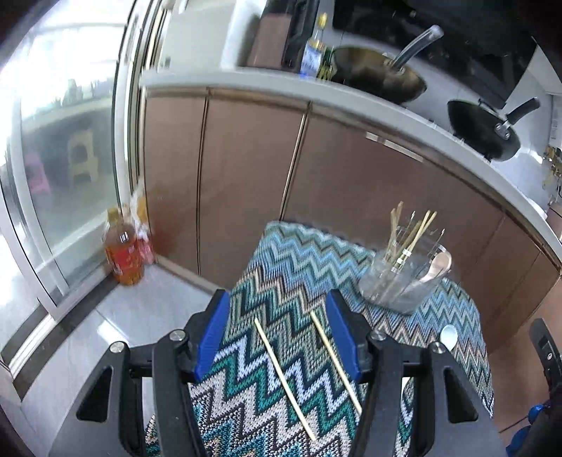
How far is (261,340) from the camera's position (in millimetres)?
277

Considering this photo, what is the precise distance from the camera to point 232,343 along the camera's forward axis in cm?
26.1

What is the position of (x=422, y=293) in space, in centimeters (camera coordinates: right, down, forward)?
(26.0, 10.3, 31.7)

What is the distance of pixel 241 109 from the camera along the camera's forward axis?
1.426 ft

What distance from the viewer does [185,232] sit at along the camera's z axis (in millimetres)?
705

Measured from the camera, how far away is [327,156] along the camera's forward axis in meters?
0.435

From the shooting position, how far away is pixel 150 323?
0.670m

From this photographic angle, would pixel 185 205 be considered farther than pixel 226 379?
Yes

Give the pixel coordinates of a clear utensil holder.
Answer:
(404, 280)

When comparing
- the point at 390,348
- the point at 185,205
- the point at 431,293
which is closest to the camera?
the point at 390,348

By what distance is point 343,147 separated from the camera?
0.413 metres

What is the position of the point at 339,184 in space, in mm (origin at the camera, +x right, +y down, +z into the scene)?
(137, -115, 458)

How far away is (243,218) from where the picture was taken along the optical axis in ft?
1.945

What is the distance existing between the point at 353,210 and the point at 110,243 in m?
0.813

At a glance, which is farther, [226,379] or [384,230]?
[384,230]

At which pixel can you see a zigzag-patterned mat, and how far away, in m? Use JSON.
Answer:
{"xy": [291, 274], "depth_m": 0.390}

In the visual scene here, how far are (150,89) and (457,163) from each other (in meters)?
0.849

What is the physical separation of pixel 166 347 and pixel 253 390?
209mm

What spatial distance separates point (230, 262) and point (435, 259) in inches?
23.28
